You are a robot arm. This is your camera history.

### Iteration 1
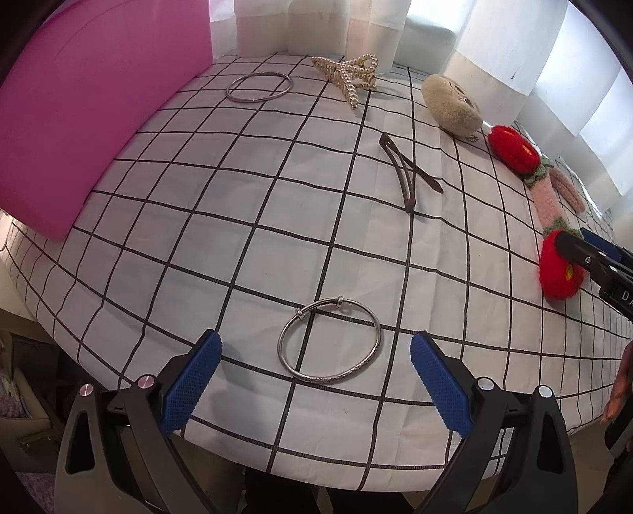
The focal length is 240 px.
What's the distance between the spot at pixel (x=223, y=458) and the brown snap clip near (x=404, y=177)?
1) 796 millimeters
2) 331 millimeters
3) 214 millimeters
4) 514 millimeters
3
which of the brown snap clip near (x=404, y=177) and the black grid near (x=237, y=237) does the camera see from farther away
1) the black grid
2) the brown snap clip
2
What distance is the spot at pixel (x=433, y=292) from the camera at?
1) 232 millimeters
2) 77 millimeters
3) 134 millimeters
3
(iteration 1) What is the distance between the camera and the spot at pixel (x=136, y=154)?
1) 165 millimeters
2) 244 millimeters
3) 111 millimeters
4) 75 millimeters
1

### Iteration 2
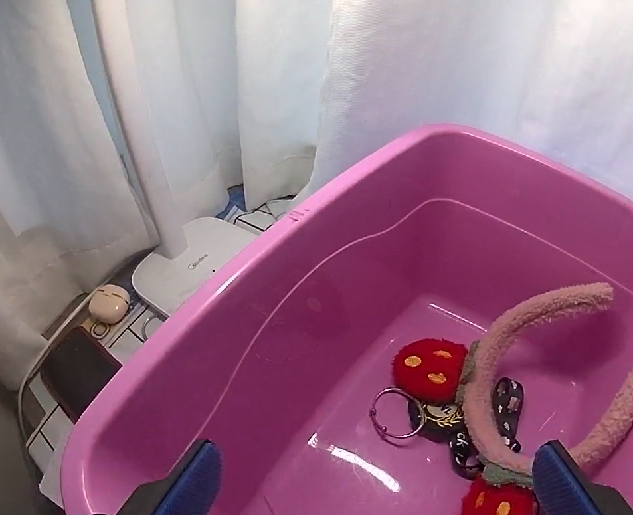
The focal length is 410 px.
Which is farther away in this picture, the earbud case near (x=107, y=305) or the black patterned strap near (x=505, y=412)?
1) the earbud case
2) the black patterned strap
1
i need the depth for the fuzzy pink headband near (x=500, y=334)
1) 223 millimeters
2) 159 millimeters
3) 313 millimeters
3
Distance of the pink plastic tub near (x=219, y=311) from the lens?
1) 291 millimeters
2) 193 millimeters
2
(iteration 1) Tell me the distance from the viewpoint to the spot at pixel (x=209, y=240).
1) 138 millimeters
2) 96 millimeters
1
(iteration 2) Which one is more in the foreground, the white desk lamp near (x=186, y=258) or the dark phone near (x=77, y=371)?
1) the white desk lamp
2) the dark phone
2
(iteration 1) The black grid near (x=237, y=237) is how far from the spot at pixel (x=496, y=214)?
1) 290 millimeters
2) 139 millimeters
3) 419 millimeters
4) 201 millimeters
4
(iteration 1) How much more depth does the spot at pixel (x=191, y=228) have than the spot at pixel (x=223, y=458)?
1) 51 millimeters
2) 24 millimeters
1
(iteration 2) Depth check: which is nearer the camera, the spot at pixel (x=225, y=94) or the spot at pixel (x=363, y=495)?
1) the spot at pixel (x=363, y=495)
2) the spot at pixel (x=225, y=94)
1
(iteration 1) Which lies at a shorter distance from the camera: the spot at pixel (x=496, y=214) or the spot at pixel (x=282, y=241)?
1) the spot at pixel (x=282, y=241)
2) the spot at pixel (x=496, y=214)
1
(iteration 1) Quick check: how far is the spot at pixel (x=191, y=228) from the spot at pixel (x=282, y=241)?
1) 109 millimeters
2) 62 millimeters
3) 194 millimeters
2
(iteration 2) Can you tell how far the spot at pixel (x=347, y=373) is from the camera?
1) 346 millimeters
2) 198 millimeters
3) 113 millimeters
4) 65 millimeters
1
